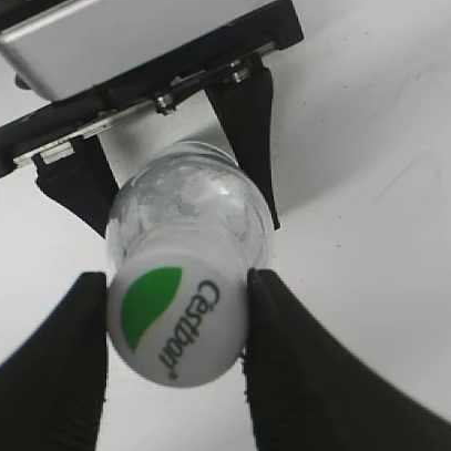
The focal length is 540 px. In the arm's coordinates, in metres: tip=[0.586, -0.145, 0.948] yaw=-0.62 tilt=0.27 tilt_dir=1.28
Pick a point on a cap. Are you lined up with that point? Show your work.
Cap: pixel (176, 324)
Going straight down, the gripper lands at: (179, 316)
Error right in the image ~ 0.001 m
Error up in the image ~ 0.004 m
Image right, in the arm's axes = (cos(yaw), sin(yaw)) = (cos(-0.62), sin(-0.62)) = (0.814, -0.581)
Image up, in the arm's axes = (-sin(yaw), cos(yaw)) = (0.581, 0.814)
Move = error right * image right + error up * image up = 0.001 * (0.814, -0.581) + 0.004 * (0.581, 0.814) = (0.003, 0.003) m
Target = tip + move = (0.586, -0.145) + (0.003, 0.003) = (0.589, -0.142) m
Distance to move = sqrt(0.003**2 + 0.003**2) = 0.004 m
Lined up (within 0.02 m)? 0.004 < 0.02, so yes
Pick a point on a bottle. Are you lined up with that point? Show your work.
Bottle: pixel (187, 206)
Going straight down, the gripper lands at: (179, 316)
Error right in the image ~ 0.000 m
Error up in the image ~ 0.019 m
Image right, in the arm's axes = (cos(yaw), sin(yaw)) = (cos(-0.62), sin(-0.62)) = (0.814, -0.581)
Image up, in the arm's axes = (-sin(yaw), cos(yaw)) = (0.581, 0.814)
Move = error right * image right + error up * image up = 0.000 * (0.814, -0.581) + 0.019 * (0.581, 0.814) = (0.011, 0.015) m
Target = tip + move = (0.586, -0.145) + (0.011, 0.015) = (0.597, -0.130) m
Distance to move = sqrt(0.011**2 + 0.015**2) = 0.019 m
Lined up (within 0.02 m)? 0.019 < 0.02, so yes
